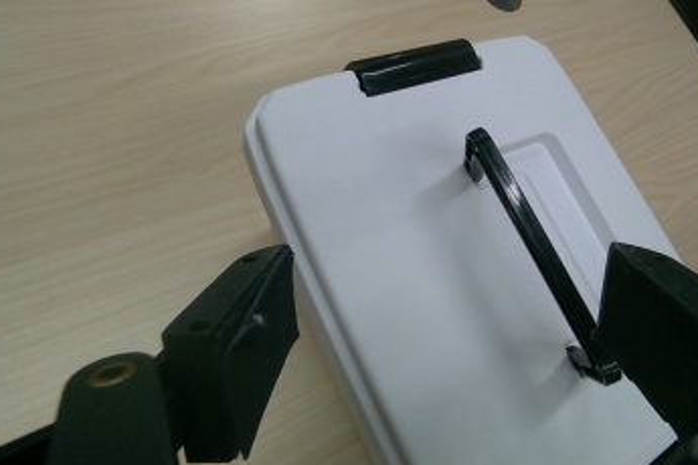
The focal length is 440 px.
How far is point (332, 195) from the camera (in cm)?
18.4
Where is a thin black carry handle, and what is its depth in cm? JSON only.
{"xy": [591, 358], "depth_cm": 17.0}
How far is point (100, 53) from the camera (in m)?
0.316
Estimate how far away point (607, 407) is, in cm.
18.9
